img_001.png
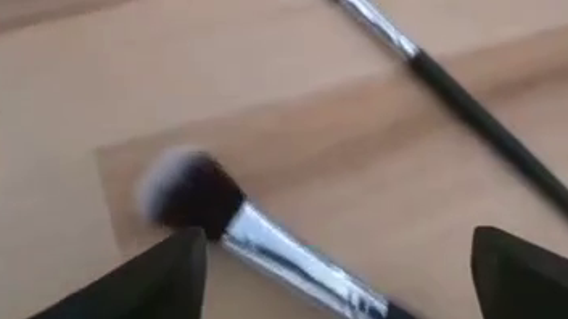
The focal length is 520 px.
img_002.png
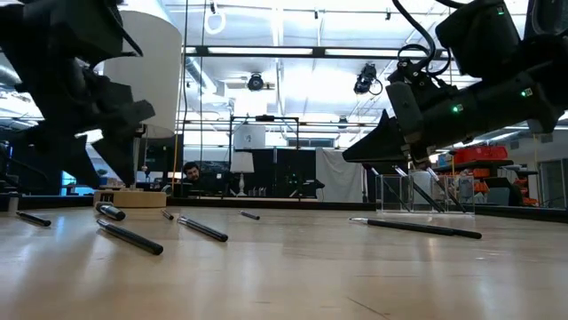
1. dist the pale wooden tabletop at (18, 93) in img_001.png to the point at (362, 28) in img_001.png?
about 10.9 centimetres
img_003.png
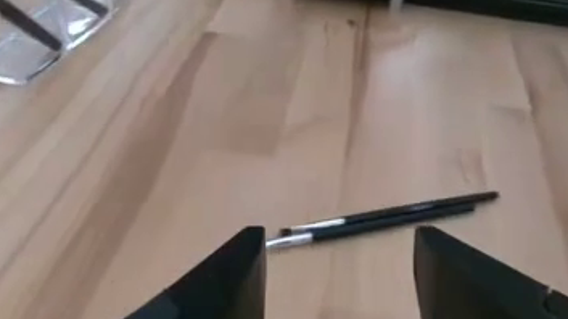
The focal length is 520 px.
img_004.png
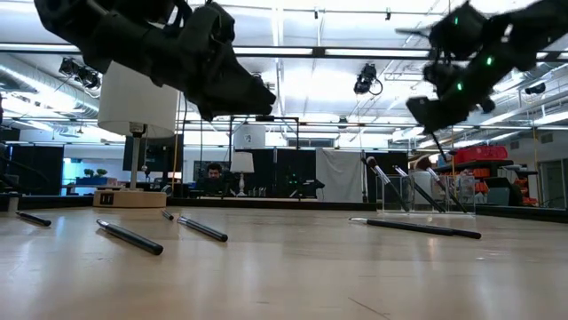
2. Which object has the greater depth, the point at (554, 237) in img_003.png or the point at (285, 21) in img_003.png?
the point at (285, 21) in img_003.png
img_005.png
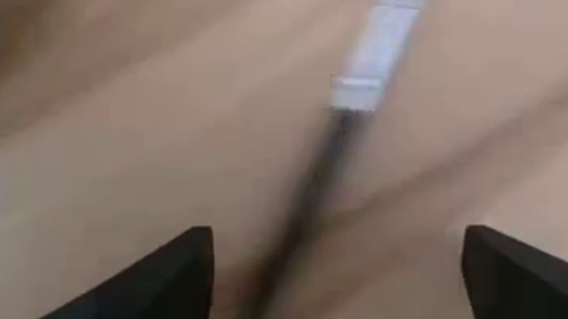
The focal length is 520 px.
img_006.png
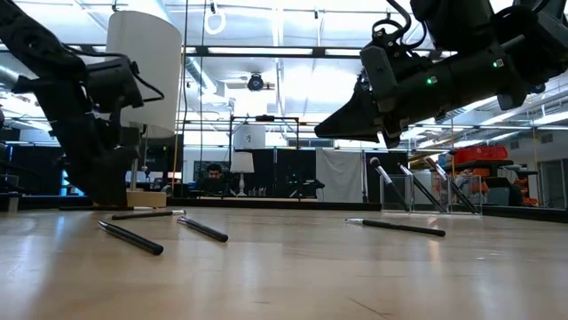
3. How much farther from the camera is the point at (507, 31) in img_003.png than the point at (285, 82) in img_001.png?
34.3 centimetres
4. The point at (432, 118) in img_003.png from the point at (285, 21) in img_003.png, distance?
about 17.9 centimetres
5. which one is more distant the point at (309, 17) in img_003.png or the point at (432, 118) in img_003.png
the point at (309, 17) in img_003.png
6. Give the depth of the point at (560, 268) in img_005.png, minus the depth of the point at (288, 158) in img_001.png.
-7.8 centimetres
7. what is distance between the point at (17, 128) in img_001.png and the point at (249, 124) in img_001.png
about 6.8 centimetres
